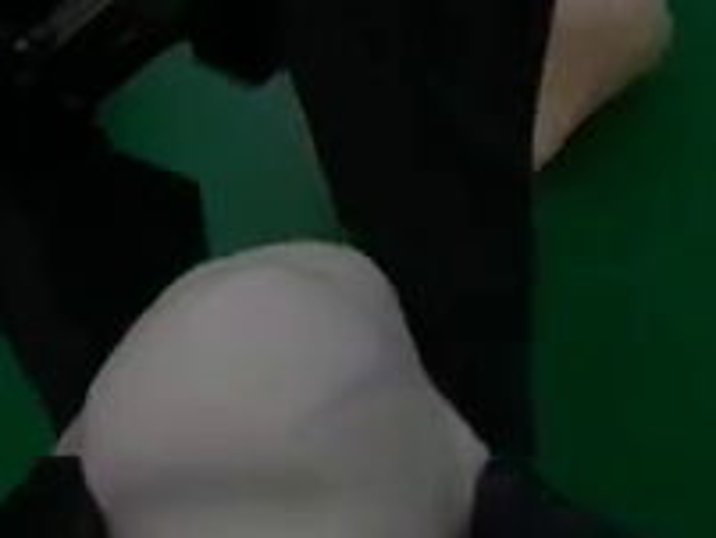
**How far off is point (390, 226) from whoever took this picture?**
0.125 meters

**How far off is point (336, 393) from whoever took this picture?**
0.101 meters

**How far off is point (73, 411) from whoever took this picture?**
0.145 meters

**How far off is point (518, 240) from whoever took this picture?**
0.131 meters

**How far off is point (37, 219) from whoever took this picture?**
0.161 meters

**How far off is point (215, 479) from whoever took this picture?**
0.097 meters

